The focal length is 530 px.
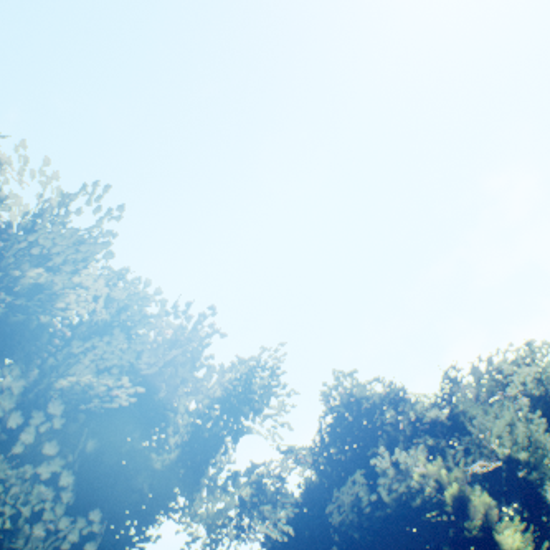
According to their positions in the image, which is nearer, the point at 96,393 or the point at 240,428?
the point at 96,393

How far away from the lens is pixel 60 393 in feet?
72.5

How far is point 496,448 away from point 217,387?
27.7 m

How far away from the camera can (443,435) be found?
54.7m

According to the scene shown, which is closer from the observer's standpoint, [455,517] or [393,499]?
[455,517]

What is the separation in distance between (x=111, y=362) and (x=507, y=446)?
125 feet

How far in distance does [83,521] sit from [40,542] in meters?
2.53

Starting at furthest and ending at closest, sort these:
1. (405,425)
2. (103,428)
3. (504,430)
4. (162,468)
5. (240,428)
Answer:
(405,425) > (504,430) > (240,428) > (103,428) > (162,468)

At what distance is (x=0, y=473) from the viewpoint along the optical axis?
619 inches

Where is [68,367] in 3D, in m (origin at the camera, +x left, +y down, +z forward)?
(8.78, 3.87, 22.10)

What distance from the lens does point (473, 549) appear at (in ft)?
113

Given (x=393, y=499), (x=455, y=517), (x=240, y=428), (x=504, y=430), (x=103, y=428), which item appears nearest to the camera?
(x=103, y=428)

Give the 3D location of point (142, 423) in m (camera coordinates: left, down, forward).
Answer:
(7.25, 8.00, 28.77)

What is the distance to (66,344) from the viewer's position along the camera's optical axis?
2855 cm

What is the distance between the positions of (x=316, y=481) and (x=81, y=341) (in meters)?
35.6

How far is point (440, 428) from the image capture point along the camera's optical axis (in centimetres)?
5081

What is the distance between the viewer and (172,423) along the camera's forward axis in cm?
3123

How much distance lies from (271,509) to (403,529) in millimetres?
13690

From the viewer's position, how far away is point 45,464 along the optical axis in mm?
15675

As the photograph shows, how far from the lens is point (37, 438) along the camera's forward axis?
23.4 m

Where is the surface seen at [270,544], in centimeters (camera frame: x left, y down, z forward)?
(62, 2330, 4739)

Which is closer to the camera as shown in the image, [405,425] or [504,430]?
[504,430]

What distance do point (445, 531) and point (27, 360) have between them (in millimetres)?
33868
